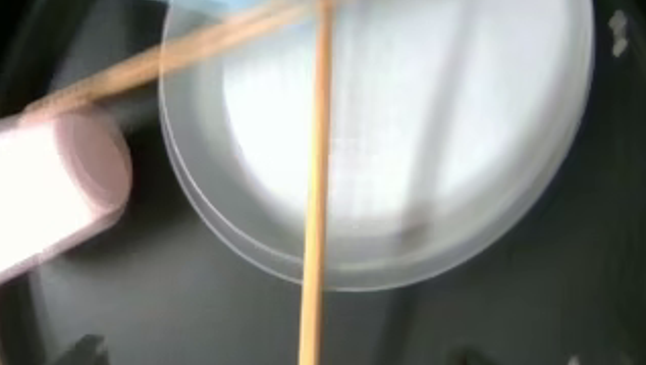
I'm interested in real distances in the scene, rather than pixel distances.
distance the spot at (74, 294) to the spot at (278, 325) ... 12.6 cm.
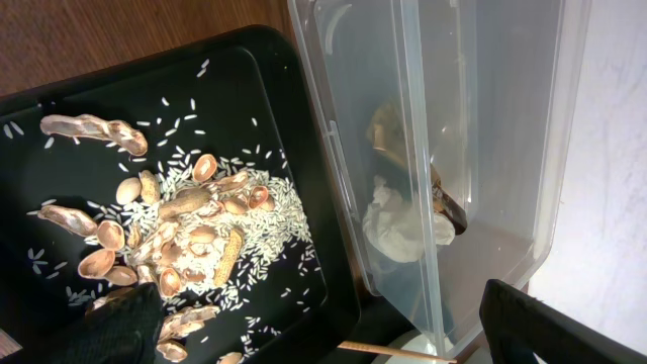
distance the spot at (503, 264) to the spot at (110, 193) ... 36.9 cm.
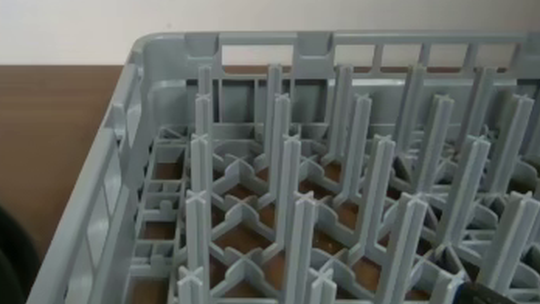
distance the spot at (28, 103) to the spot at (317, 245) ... 35.4 cm.
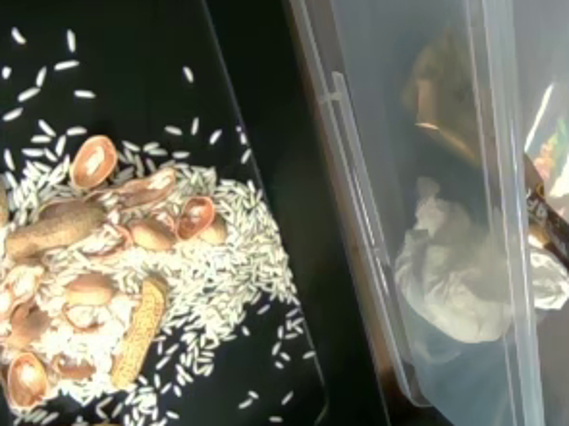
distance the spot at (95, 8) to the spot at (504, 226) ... 15.2 cm.
